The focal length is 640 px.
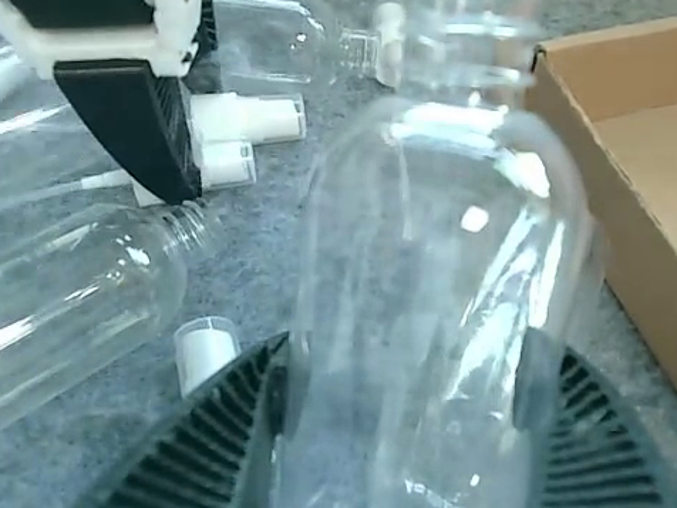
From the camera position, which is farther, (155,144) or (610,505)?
(155,144)

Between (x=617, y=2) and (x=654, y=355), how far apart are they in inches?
7.77

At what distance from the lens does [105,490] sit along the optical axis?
0.306ft

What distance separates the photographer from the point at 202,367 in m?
0.177

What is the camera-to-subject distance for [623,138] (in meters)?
0.246

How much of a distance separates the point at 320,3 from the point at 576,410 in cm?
24.6

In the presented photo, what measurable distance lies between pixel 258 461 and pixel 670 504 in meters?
0.064

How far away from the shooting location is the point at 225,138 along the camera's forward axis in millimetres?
230

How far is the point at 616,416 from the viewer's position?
108mm

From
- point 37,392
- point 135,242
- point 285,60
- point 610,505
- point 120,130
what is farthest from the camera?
point 285,60

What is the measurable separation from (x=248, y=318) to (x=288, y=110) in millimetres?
82

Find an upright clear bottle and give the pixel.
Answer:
(427, 252)

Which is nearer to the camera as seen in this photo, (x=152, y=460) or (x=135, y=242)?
(x=152, y=460)

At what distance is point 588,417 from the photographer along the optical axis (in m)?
0.111

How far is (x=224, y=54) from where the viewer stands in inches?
10.96

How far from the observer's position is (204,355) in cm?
17.8

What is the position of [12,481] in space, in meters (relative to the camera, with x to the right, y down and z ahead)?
(-0.084, 0.059, 0.174)

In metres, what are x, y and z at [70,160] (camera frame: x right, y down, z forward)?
(-0.099, -0.035, 0.242)
